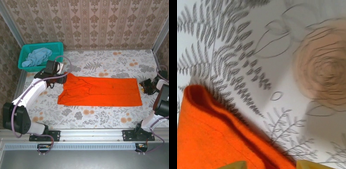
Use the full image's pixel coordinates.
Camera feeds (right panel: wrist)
(1) From where this photo was taken, how far away is the orange cloth @ (213, 138)? Use a full sentence.
Solution: From the viewpoint of this photo, the orange cloth @ (213, 138) is 0.142 m away.
(2) Is the orange cloth @ (213, 138) right of the gripper or left of it? Use a full sentence.
Solution: To grasp the orange cloth @ (213, 138), the jaws have to slide left.
